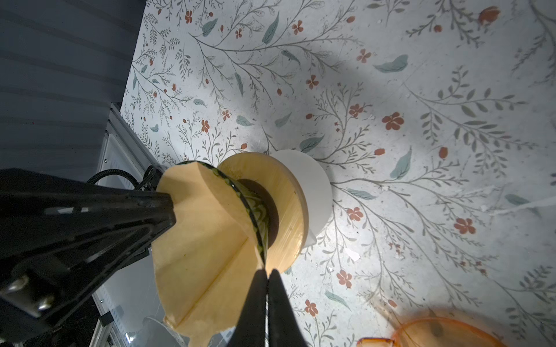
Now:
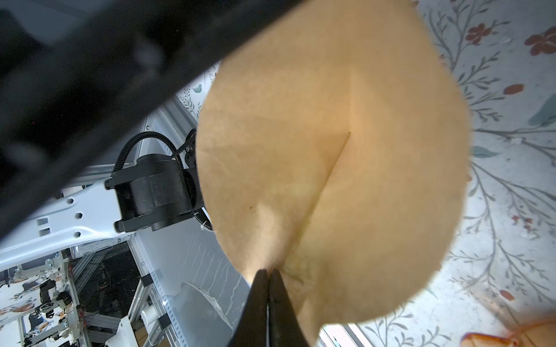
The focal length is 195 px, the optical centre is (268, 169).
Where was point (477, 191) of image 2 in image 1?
[367, 225]
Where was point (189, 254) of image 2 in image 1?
[150, 287]
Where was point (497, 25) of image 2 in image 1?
[365, 106]
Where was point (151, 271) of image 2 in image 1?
[111, 308]
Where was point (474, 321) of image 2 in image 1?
[375, 326]
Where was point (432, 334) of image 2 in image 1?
[350, 341]
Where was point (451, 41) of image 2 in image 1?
[340, 113]
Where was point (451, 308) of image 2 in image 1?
[360, 318]
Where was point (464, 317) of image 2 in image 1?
[369, 324]
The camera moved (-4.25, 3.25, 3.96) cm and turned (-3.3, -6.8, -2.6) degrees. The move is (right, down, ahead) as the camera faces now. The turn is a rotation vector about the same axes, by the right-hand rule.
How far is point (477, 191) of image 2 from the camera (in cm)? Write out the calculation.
Same point in image 1: (367, 225)
Lens distortion: small
With the camera's turn undone = (367, 225) rotated by (3.3, 6.8, 2.6) degrees = (394, 222)
Disparity in x = 394 - 477 = -83 px
Pixels from centre = 394 - 268 = 126 px
Depth = (focal length * move right - pixels from centre * move ahead) / disparity = (195 * (-4.25) - 126 * 3.96) / (-83) = (-828.75 - 498.96) / (-83) = -1327.71 / (-83) = 16.0 cm
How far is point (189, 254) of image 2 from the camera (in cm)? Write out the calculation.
Same point in image 1: (150, 287)
Lens distortion: small, but non-square pixels can throw off triangulation
Estimated depth: about 44.3 cm
